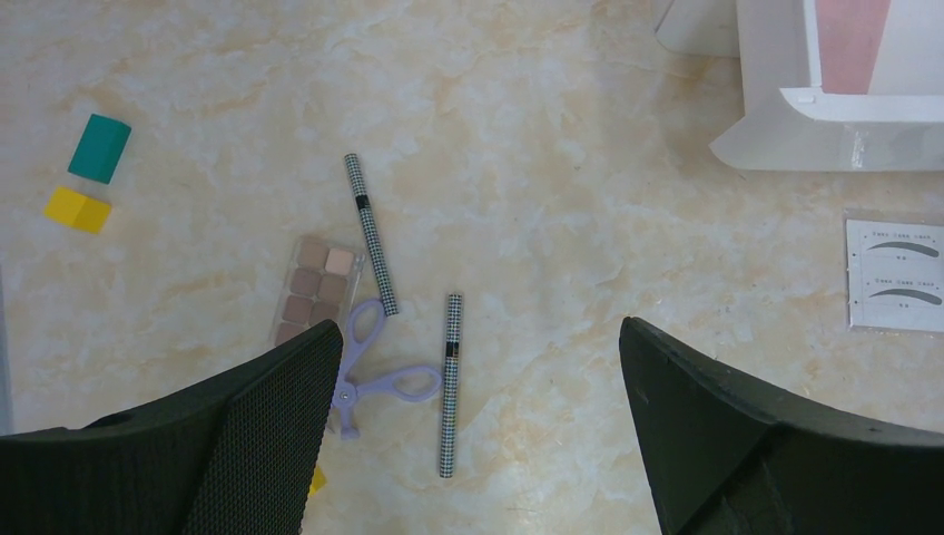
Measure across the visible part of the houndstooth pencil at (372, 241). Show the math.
Actual size ≈ 13.0 cm
Endpoints: (349, 153), (392, 314)
Size in the image = √((392 - 349)² + (314 - 153)²) = 167 px
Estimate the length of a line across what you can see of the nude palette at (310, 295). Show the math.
Actual size ≈ 5.3 cm
Endpoints: (284, 287), (350, 308)
Size in the image = √((350 - 284)² + (308 - 287)²) = 69 px
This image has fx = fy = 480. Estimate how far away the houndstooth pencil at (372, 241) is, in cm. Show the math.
Depth = focal length × actual size / size in the image = 480 × 13.0 / 167 = 37.4 cm
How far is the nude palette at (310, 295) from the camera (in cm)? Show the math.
Depth = focal length × actual size / size in the image = 480 × 5.3 / 69 = 36.9 cm
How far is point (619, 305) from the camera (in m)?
0.360
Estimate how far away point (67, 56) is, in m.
0.396
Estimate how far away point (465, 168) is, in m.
0.377
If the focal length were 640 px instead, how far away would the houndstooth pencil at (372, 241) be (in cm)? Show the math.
Depth = focal length × actual size / size in the image = 640 × 13.0 / 167 = 49.8 cm
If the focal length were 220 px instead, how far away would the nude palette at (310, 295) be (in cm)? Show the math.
Depth = focal length × actual size / size in the image = 220 × 5.3 / 69 = 16.9 cm
